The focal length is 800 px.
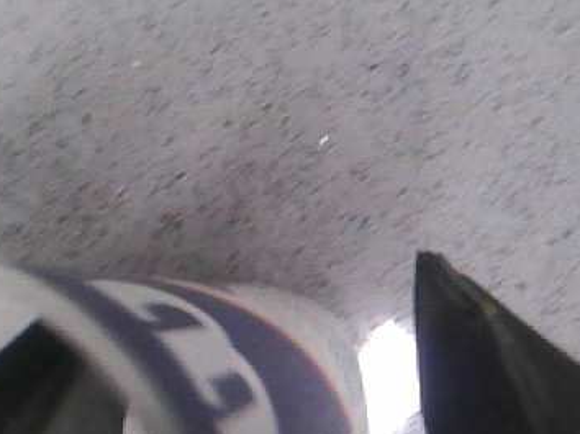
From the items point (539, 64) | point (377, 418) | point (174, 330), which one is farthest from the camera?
point (539, 64)

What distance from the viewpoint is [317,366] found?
23.9 centimetres

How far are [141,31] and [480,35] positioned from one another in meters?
0.132

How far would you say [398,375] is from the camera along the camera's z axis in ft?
0.965

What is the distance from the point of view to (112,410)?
0.379ft

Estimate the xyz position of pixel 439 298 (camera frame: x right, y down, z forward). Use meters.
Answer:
(0.021, 0.011, 0.114)

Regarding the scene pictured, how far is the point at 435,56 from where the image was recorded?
310 mm

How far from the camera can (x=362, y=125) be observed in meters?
0.305

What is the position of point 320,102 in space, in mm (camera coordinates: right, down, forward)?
(12, -44, 305)

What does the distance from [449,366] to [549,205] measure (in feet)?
0.693

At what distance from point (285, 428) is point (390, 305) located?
12.0 centimetres

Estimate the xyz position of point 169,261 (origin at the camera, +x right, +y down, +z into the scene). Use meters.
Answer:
(-0.044, 0.016, 0.293)

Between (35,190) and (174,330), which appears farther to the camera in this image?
(35,190)

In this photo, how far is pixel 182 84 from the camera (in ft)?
0.989

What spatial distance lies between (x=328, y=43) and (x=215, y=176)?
0.068m

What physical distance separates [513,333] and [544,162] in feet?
0.737

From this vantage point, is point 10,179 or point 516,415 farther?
point 10,179

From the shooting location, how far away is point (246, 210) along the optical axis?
29.8 cm

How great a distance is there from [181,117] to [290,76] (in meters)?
0.045

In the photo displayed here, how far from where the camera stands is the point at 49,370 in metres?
0.091

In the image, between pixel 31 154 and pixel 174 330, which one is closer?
pixel 174 330

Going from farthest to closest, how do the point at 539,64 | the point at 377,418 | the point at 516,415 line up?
the point at 539,64 → the point at 377,418 → the point at 516,415

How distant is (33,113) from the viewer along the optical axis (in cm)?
29.6
